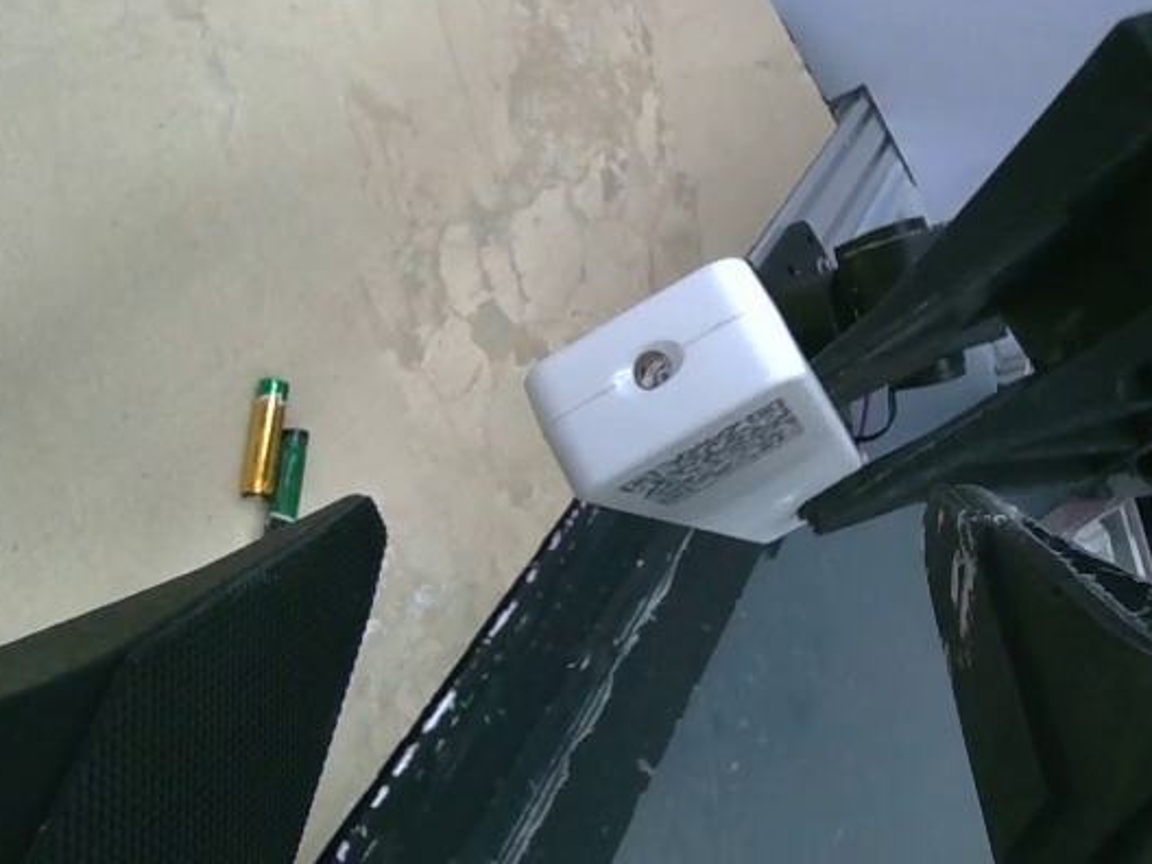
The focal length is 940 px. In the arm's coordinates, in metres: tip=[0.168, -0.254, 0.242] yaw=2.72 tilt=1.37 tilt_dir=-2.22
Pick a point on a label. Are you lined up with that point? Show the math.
Label: at (729, 448)
Going straight down, the gripper lands at: (131, 629)
Offset right in the picture ≈ -0.004 m
Offset up in the picture ≈ 0.004 m
Picture right, in the arm's axes = (cos(yaw), sin(yaw)) = (cos(2.72), sin(2.72)) = (-0.912, 0.409)
Picture up, in the arm's axes = (-sin(yaw), cos(yaw)) = (-0.409, -0.912)
Move = offset right × picture right + offset up × picture up = -0.004 × (-0.912, 0.409) + 0.004 × (-0.409, -0.912) = (0.002, -0.005) m
Target = tip + move = (0.168, -0.254) + (0.002, -0.005) = (0.170, -0.259) m
Distance to move = √(0.002² + (-0.005)²) = 0.005 m
Lined up (within 0.02 m)? 0.005 < 0.02, so yes
